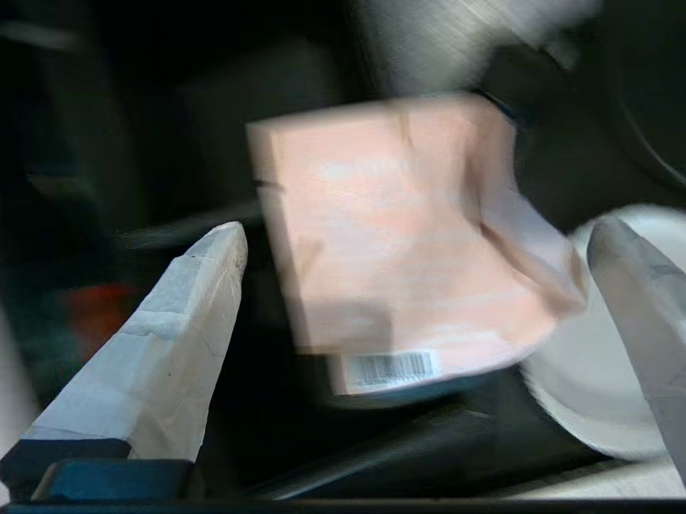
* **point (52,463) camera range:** 6.5 centimetres
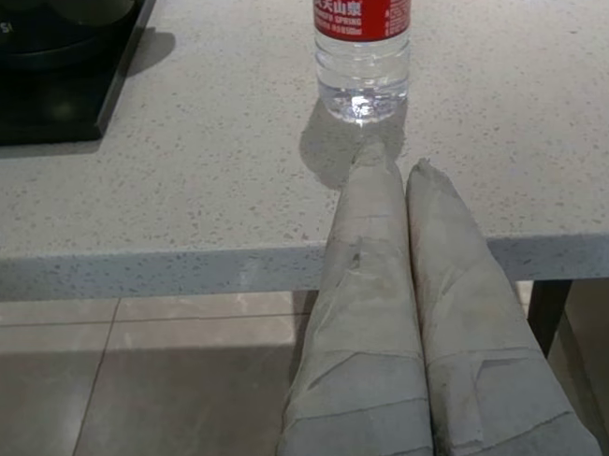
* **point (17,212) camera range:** 33.8 centimetres
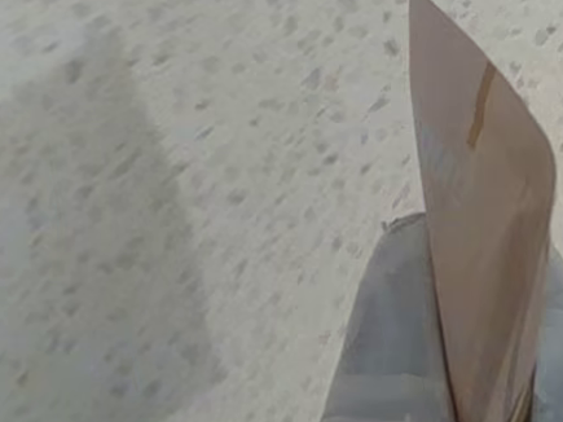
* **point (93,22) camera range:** 19.7 centimetres
